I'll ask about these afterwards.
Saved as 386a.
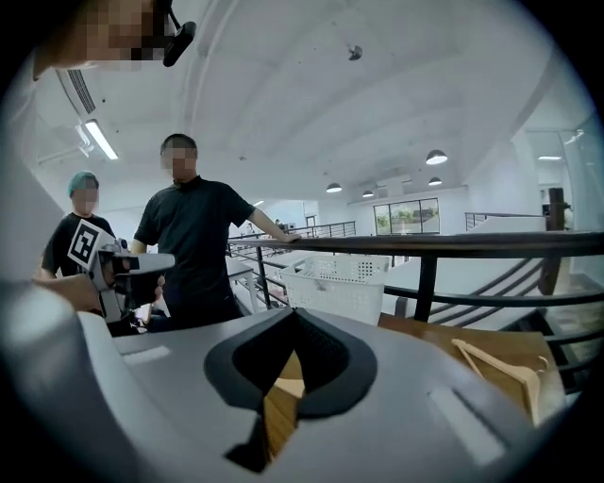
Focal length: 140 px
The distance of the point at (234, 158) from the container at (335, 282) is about 4.73m.
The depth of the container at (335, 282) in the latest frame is 0.36m.
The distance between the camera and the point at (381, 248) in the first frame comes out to 0.51m.
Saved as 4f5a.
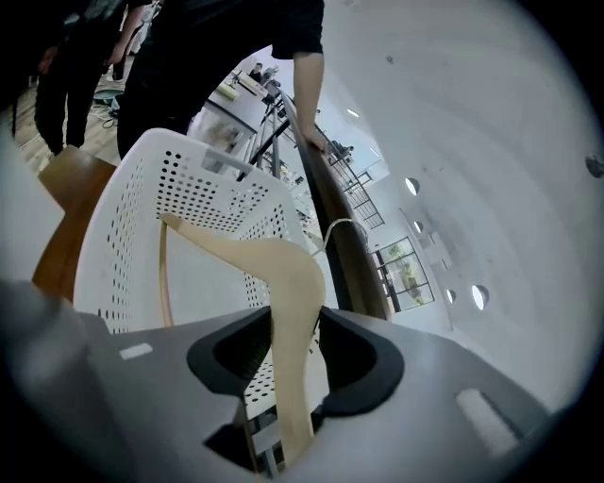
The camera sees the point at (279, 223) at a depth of 0.28m.
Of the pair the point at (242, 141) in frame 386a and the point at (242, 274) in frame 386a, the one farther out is the point at (242, 141) in frame 386a.
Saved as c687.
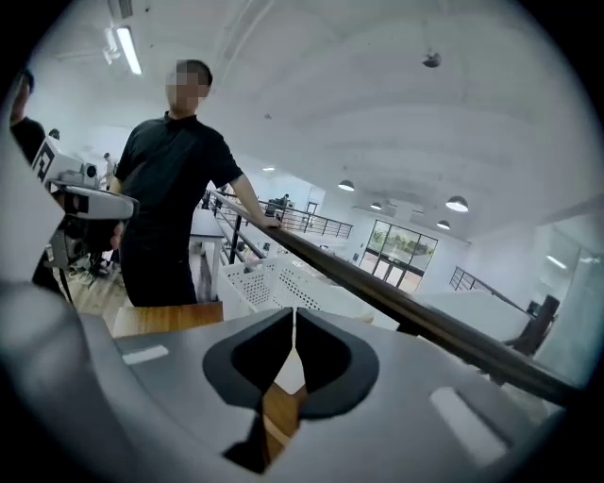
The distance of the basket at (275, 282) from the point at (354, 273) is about 0.30m.
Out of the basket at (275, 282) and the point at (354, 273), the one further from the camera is the basket at (275, 282).
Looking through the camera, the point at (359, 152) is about 3.92m away.
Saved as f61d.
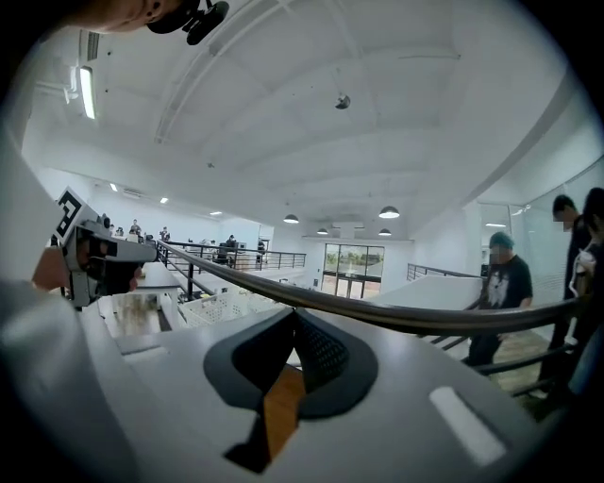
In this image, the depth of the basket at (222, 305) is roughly 0.56m.
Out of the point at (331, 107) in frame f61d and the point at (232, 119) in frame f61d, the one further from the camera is the point at (232, 119) in frame f61d.
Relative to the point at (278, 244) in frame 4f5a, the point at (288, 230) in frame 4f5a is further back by 0.15m.
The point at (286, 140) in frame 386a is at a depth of 3.50m.
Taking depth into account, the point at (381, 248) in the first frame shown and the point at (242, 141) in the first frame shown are 4.20m apart.
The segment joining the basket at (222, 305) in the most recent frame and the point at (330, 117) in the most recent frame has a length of 3.18m.
